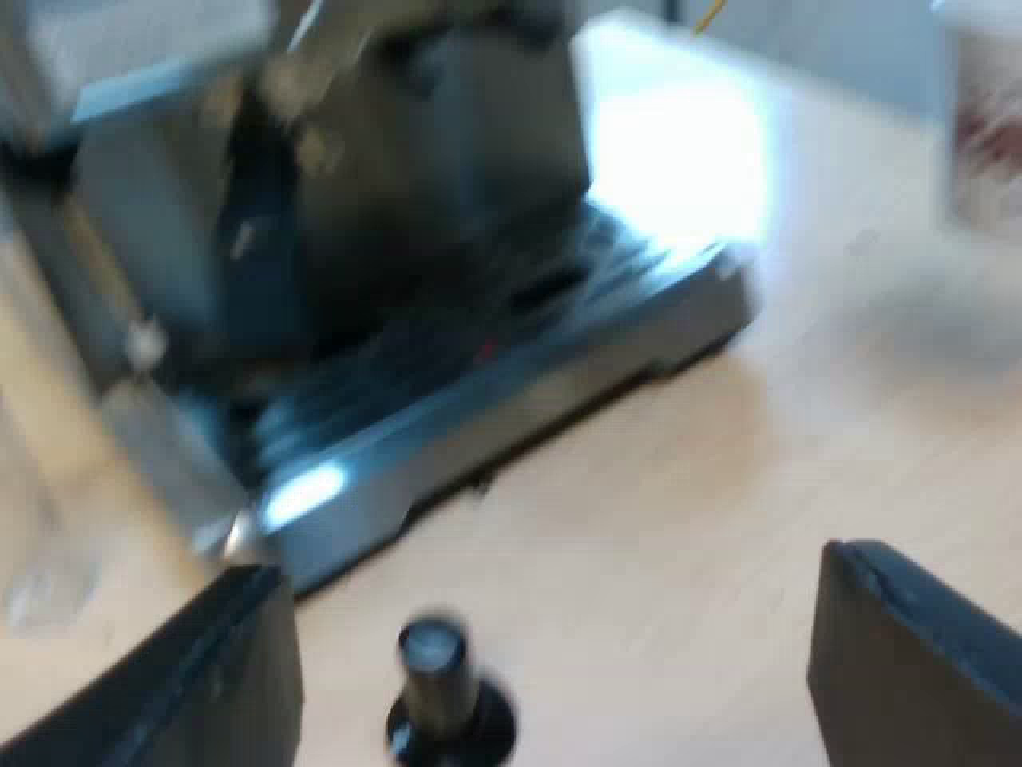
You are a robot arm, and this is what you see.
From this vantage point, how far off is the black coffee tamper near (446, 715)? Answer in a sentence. The depth of the black coffee tamper near (446, 715) is 337 millimetres.
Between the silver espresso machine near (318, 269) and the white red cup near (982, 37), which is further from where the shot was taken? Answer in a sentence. Comparing how far the white red cup near (982, 37) and the silver espresso machine near (318, 269) are from the camera, the farther is the silver espresso machine.
